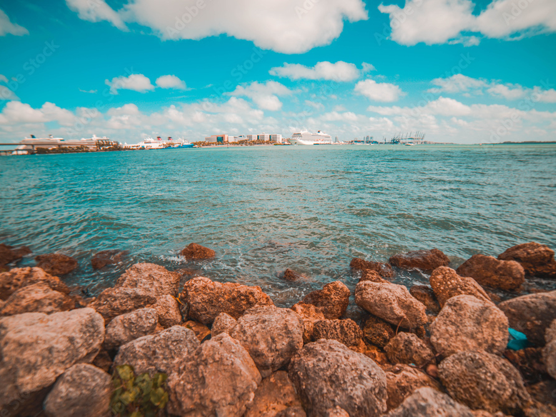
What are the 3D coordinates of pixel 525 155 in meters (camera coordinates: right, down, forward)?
(63.24, -13.43, 60.51)

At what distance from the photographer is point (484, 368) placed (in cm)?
365

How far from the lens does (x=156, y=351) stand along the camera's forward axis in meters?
3.62

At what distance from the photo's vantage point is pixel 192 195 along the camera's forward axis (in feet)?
70.5

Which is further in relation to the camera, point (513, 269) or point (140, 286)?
point (513, 269)

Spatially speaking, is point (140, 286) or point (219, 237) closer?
point (140, 286)

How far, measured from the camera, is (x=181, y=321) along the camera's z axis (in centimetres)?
561

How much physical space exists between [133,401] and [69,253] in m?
10.4

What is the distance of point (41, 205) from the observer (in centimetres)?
1803

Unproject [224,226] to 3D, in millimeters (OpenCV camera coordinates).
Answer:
(-3322, 1090, 13499)

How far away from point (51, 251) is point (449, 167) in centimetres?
5076

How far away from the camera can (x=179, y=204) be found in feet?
59.8

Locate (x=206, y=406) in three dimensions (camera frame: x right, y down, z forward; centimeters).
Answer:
(-100, 274, 301)

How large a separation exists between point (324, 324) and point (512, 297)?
6.90m

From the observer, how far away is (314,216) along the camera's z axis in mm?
14999

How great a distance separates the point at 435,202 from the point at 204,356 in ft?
67.0

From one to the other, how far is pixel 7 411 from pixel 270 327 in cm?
374

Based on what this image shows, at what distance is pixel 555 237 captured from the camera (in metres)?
12.3

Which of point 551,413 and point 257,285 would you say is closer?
point 551,413

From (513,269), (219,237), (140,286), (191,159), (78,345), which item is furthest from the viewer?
(191,159)

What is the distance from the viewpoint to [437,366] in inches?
174

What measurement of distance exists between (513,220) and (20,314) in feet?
72.9

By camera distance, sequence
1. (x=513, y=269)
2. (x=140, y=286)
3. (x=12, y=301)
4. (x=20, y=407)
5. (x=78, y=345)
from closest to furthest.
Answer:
1. (x=20, y=407)
2. (x=78, y=345)
3. (x=12, y=301)
4. (x=140, y=286)
5. (x=513, y=269)
